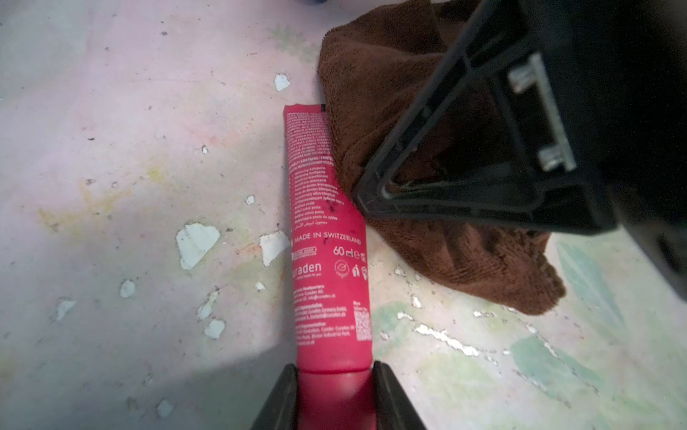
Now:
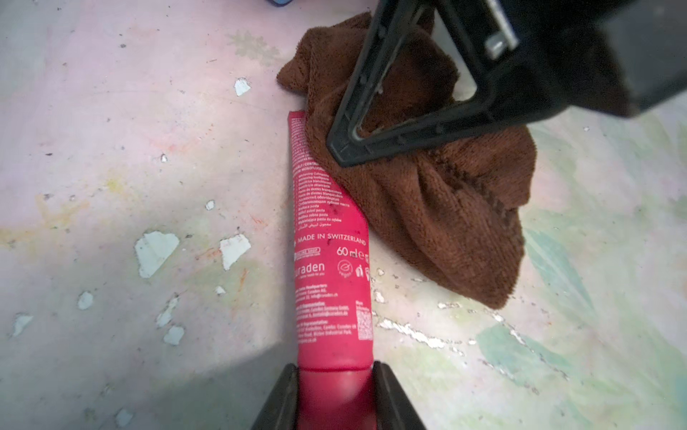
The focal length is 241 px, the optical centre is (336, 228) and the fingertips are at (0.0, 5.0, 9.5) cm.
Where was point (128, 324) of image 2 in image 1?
[169, 315]
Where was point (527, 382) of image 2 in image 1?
[560, 396]
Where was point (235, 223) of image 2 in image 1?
[275, 219]
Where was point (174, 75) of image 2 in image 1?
[215, 66]
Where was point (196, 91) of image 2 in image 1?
[237, 84]
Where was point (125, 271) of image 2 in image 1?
[166, 261]
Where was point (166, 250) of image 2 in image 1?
[207, 242]
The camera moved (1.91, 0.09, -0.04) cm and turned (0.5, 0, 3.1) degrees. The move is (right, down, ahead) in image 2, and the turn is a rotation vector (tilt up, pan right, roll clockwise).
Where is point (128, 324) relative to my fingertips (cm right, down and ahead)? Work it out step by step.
In image 1: (169, 315)
Lens distortion: small
With the camera's turn undone = (169, 315) rotated by (-0.5, 0, -3.1) degrees = (173, 326)
Disparity in x = 173 - 128 = 45 px
Pixels from centre = 173 - 336 = -163 px
Depth = (focal length · move right - pixels from centre · move ahead) / disparity = (241 · 1.91 - (-163) · (-0.04)) / 45 = (460.31 - 6.52) / 45 = 453.79 / 45 = 10.1 cm
Right of the camera ≈ -8.7 cm
Down from the camera ≈ 3.8 cm
Offset = (right, down, depth) - fingertips = (-8.7, 3.8, 10.1) - (0.0, 5.0, 9.5) = (-8.7, -1.2, 0.6) cm
Between the fingers? no
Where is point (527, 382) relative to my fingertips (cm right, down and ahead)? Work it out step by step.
In image 1: (560, 396)
Lens distortion: small
With the camera's turn undone = (560, 396) rotated by (-0.5, 0, -3.1) degrees = (570, 387)
Disparity in x = 570 - 527 = 43 px
Pixels from centre = 570 - 336 = 234 px
Depth = (focal length · move right - pixels from centre · move ahead) / disparity = (241 · 1.91 - 234 · (-0.04)) / 43 = (460.31 - (-9.36)) / 43 = 469.67 / 43 = 10.9 cm
Right of the camera ≈ 8.7 cm
Down from the camera ≈ 6.5 cm
Offset = (right, down, depth) - fingertips = (8.7, 6.5, 10.9) - (0.0, 5.0, 9.5) = (8.7, 1.5, 1.4) cm
Between the fingers? no
